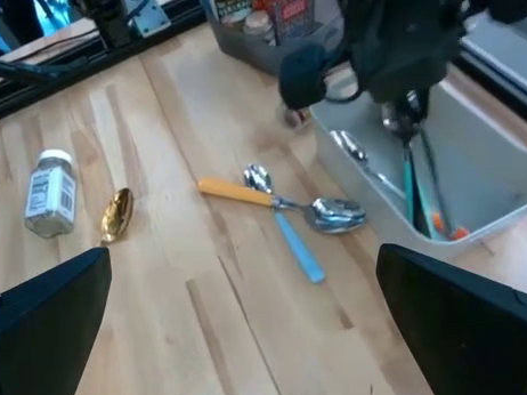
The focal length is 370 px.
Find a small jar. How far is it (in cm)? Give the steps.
Location: (51, 190)
Opposite edges: (49, 237), (52, 150)
Span in the image = √((52 − 49)² + (237 − 150)²) = 87 px
True span ≈ 11.5 cm
Distance from the camera = focal length × true span ÷ span in the image = 370 × 11.5 ÷ 87 = 48.9 cm
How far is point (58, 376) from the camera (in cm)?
7.8
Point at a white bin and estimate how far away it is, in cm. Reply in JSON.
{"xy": [497, 177], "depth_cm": 35.7}
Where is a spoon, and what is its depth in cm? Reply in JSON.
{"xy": [257, 178], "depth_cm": 42.2}
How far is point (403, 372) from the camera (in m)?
0.306
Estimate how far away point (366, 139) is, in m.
0.417
